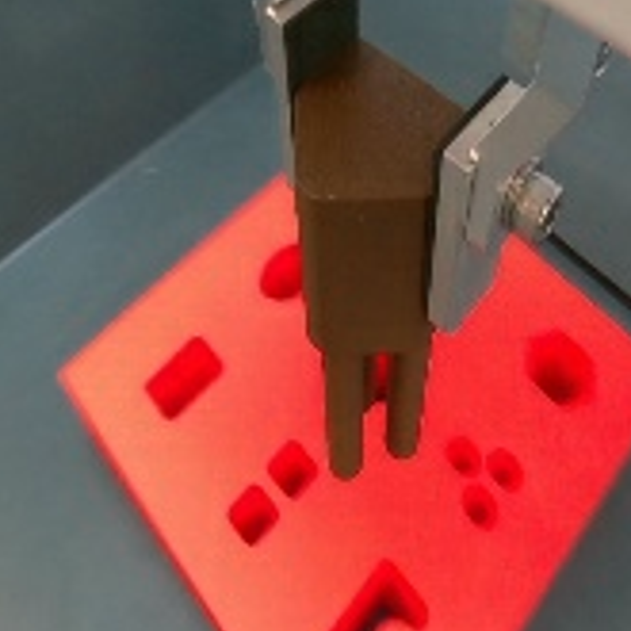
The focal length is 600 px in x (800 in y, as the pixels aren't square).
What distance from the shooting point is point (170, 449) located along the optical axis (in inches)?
11.57

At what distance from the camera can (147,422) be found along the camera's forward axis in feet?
0.989

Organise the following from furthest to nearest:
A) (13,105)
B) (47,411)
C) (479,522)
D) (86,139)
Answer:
1. (86,139)
2. (13,105)
3. (47,411)
4. (479,522)

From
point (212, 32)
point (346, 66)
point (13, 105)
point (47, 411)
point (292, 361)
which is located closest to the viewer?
point (346, 66)

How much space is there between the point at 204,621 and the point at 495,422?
0.166 metres

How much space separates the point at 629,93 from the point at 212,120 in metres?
0.304

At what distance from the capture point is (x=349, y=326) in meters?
0.149

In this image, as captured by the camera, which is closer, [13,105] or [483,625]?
[483,625]

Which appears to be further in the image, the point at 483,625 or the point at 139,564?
the point at 139,564

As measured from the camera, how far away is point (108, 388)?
1.025 ft

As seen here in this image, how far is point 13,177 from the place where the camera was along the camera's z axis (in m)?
0.412

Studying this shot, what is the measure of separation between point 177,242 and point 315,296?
30.1 cm

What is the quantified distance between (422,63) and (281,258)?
18.9 centimetres

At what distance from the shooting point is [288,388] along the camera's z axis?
1.008 ft

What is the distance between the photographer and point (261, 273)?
0.343m

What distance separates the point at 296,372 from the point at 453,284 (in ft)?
0.621

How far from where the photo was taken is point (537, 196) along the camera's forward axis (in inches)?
4.18

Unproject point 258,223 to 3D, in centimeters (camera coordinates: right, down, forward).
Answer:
(-3.4, -4.1, 36.1)

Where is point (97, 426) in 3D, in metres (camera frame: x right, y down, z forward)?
(-0.108, 0.042, 0.302)

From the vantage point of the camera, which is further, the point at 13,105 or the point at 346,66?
the point at 13,105

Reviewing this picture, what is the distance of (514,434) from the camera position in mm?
289

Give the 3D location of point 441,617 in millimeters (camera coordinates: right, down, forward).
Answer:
(54, 98, 249)

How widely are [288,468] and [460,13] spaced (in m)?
0.289
